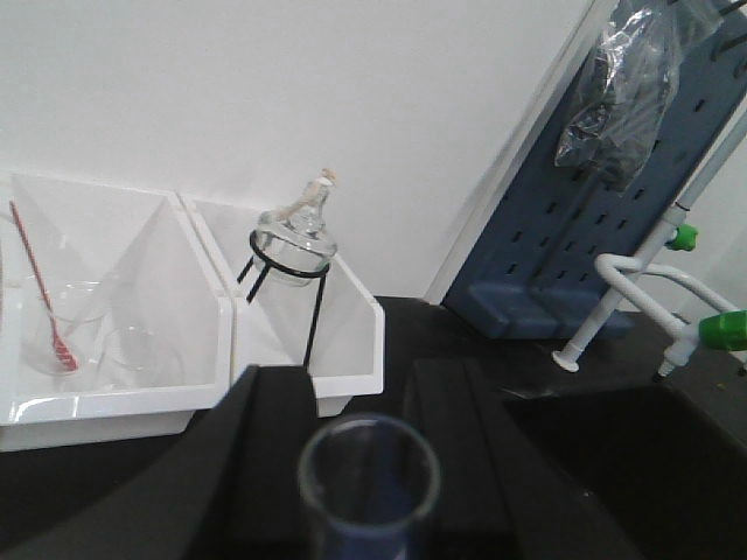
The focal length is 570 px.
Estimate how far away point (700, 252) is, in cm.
133.9
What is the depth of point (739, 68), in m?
0.890
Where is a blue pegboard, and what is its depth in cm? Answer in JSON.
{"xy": [528, 282], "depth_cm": 96.4}
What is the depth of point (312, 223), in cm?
52.8
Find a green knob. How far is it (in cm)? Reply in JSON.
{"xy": [721, 331], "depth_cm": 61.9}
